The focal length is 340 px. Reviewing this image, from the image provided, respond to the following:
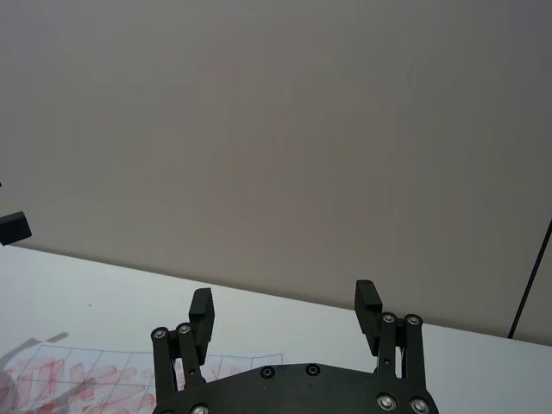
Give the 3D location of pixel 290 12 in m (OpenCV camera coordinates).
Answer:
(0.012, -0.191, 0.329)

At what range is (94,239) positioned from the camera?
0.488m

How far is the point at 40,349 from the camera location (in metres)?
0.353

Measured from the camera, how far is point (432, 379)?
346mm

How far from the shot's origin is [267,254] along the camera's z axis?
44.2 centimetres

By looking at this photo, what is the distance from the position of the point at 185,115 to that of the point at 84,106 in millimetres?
136

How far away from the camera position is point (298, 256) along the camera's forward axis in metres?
0.436

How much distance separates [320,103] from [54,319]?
1.271 ft

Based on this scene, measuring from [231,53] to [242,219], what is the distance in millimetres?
192

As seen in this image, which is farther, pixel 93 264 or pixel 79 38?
pixel 93 264

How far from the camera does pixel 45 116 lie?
0.431 metres

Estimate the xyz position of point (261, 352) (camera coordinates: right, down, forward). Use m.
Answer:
(-0.017, 0.157, 0.366)

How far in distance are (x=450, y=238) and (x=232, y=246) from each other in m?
0.267

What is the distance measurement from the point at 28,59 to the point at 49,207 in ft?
0.651

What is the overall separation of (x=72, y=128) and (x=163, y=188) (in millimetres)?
141

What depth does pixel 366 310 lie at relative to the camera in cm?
15.2

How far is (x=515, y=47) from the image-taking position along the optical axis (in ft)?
1.004

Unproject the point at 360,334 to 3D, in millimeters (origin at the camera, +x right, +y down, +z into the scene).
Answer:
(96, 149, 396)

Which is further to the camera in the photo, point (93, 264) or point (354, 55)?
point (93, 264)

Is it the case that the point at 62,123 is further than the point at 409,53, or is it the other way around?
the point at 62,123

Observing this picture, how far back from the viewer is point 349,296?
0.444 m
